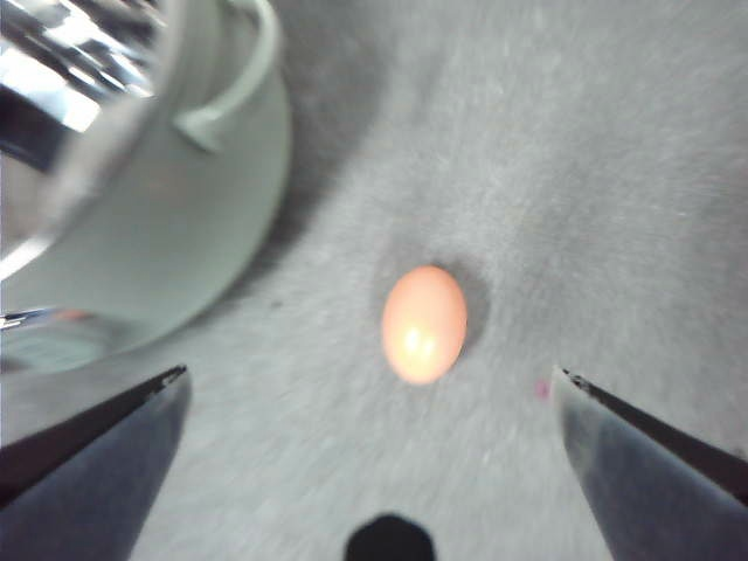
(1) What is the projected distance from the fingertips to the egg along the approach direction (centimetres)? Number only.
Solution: 11.7
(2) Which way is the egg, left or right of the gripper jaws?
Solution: right
